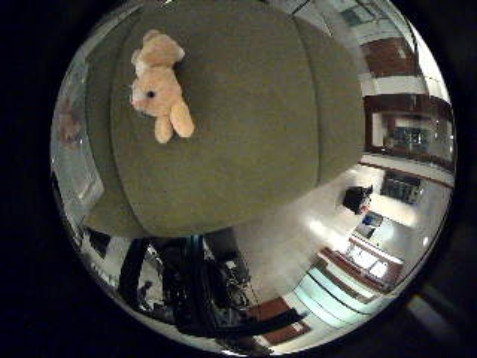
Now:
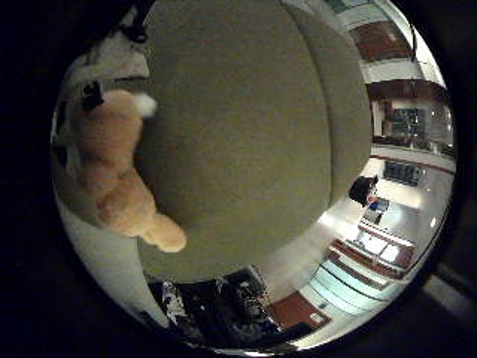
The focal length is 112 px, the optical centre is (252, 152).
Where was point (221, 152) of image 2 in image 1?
[237, 103]
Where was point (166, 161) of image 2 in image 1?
[202, 100]
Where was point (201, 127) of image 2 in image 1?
[228, 86]
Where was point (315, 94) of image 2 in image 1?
[305, 86]
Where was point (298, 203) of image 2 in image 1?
[287, 163]
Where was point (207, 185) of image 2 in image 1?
[224, 122]
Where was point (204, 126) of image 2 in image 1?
[230, 86]
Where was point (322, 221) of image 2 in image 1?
[313, 227]
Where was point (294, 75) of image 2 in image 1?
[290, 70]
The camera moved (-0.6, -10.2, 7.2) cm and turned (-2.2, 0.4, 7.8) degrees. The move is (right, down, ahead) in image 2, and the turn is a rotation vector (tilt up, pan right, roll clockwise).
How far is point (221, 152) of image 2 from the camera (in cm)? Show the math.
In image 1: (237, 103)
Lens distortion: small
With the camera's turn undone = (237, 103) rotated by (2.2, -0.4, -7.8) degrees = (229, 100)
Shift in y = 100 − 152 = -52 px
Pixels from centre = 100 − 152 = -52 px
Depth = (focal length × move down − pixels from centre × move ahead) ÷ shift = (112 × (-10.2) − (-52) × 7.2) ÷ (-52) = (-1142.4 − (-374.4)) ÷ (-52) = -768 ÷ (-52) = 14.8 cm
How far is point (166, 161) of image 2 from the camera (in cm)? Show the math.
In image 1: (202, 100)
Lens distortion: too large to triangulate
Estimated depth ≈ 11.0 cm
